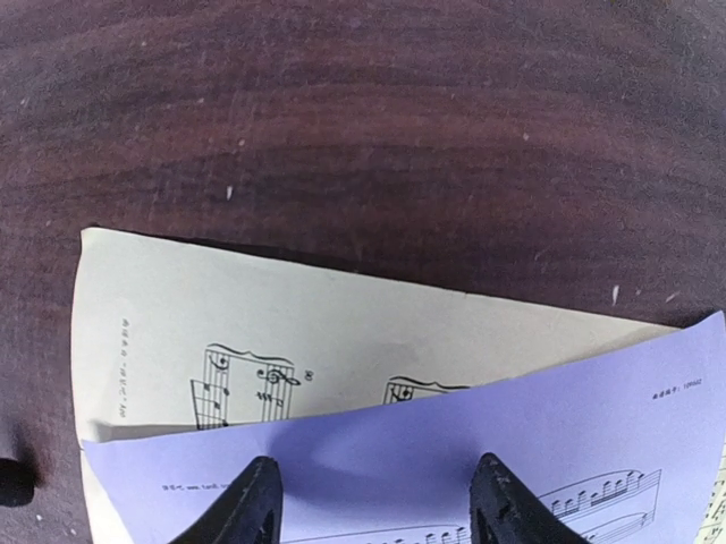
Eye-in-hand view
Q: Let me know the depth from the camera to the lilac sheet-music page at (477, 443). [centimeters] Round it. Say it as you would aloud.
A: Nine centimetres
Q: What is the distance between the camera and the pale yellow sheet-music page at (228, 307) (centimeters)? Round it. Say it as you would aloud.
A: Nine centimetres
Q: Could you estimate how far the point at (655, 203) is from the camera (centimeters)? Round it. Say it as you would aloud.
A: Nine centimetres
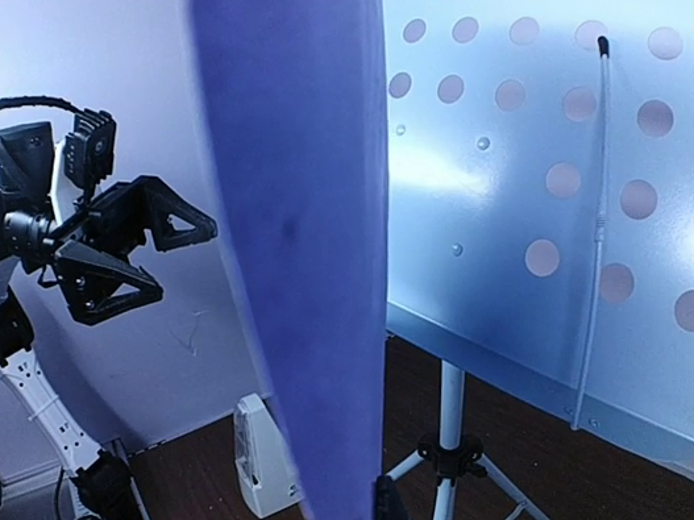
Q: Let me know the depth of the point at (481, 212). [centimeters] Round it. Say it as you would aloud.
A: Twenty-five centimetres
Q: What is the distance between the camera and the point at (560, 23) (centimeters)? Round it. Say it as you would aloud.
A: Twenty-one centimetres
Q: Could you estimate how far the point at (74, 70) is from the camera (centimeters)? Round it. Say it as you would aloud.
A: Fifty-nine centimetres
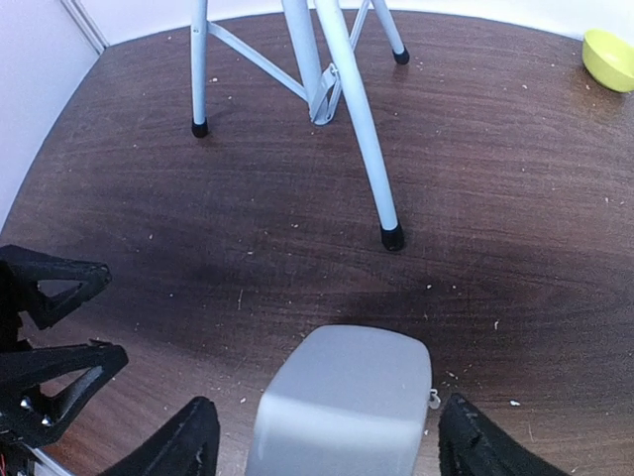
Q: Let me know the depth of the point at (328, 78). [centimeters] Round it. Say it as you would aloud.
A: Nineteen centimetres
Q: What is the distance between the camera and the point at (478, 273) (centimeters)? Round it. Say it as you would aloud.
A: Twenty-seven centimetres
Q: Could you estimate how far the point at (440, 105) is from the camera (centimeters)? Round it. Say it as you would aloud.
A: Thirty-four centimetres
